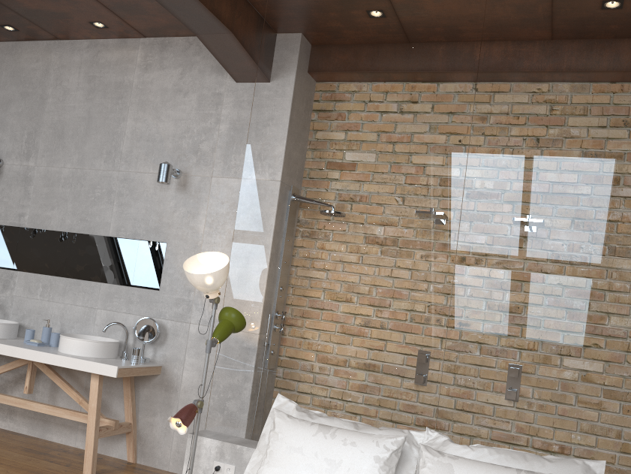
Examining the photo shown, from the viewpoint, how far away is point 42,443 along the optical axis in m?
5.13

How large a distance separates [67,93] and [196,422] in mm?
3344

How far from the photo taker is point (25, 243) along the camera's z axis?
561 centimetres

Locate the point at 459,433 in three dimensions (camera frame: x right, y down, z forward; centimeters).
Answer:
(78, 107, 362)

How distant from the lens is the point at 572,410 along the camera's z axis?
3.46 metres

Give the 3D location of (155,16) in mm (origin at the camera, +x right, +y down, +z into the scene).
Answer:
(-1215, -1669, 5065)

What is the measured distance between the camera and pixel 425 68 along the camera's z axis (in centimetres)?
400

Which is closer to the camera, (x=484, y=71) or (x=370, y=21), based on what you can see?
(x=484, y=71)

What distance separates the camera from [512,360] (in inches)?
141

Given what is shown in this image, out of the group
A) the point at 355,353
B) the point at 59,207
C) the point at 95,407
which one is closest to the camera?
the point at 355,353

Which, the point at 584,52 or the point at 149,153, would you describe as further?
the point at 149,153

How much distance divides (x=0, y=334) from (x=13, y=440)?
83cm

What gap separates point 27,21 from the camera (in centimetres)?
549

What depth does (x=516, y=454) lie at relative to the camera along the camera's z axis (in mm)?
3252

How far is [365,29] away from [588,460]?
2729mm

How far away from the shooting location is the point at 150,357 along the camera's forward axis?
5.05 metres

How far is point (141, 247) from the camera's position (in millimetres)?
5216

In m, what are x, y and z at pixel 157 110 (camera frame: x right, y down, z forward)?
(-1.27, -1.02, 5.36)

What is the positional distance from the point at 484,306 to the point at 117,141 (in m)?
3.32

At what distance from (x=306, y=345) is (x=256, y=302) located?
16.6 inches

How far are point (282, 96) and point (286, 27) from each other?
46 cm

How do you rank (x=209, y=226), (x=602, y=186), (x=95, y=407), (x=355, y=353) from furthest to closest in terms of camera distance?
(x=209, y=226) → (x=95, y=407) → (x=355, y=353) → (x=602, y=186)

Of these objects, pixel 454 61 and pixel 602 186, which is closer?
pixel 602 186
